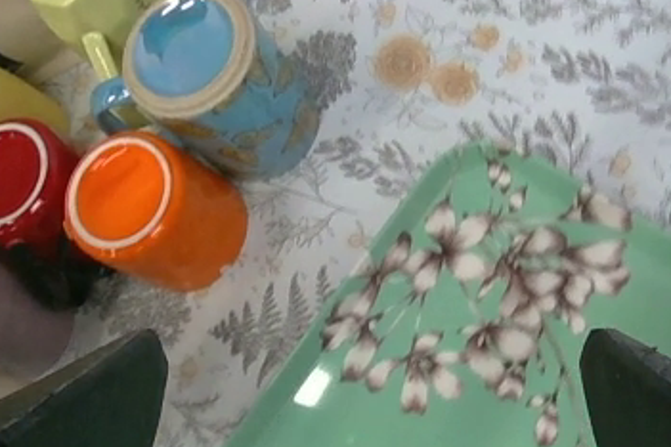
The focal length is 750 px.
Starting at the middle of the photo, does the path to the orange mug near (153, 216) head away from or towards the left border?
towards
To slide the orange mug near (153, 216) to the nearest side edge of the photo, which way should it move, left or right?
left
